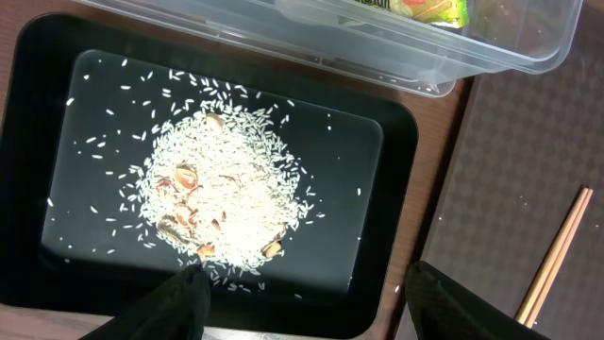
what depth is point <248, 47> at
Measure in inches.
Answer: 9.4 inches
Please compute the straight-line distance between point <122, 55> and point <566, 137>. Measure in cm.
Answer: 41.2 centimetres
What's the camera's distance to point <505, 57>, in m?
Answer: 0.172 metres
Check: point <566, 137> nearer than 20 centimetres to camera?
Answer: no
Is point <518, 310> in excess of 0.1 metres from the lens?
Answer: yes
